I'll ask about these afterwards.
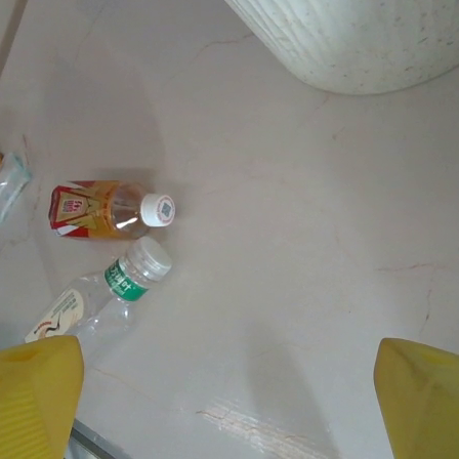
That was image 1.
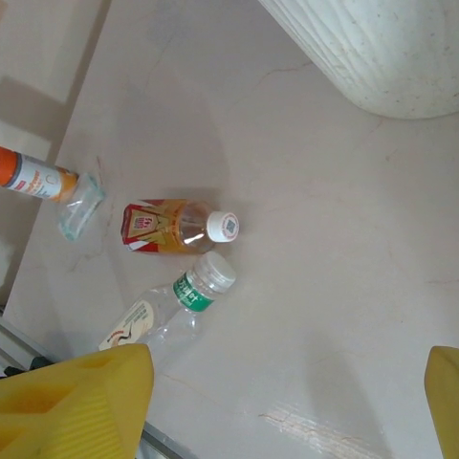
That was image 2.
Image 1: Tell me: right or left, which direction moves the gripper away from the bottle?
Right.
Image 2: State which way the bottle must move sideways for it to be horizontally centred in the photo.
Right.
